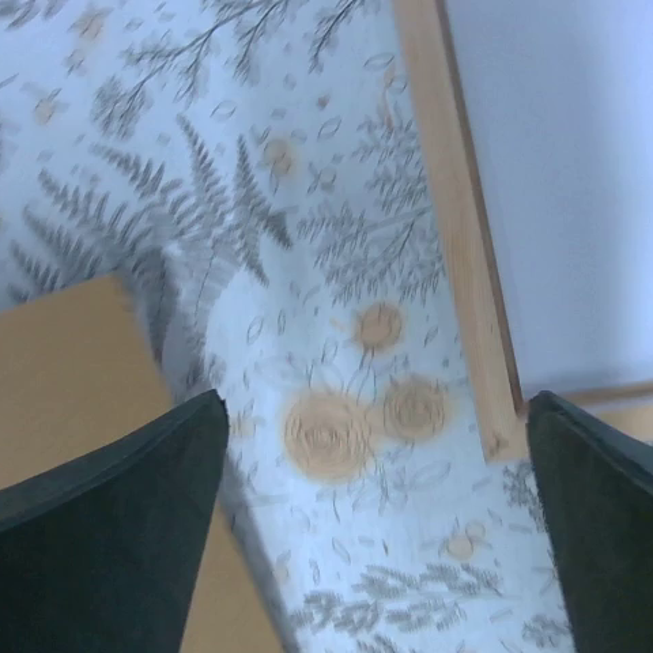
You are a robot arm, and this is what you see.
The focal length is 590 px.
Which way is the board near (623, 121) from the fingertips, left or right, and how far? Give it in centimetres. Answer in JSON. Use signs: + is right. -> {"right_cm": 9.1}
how far is the board in front of gripper along the direction its pointing
Give it in centimetres. Answer in JSON. -> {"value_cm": 11.6}
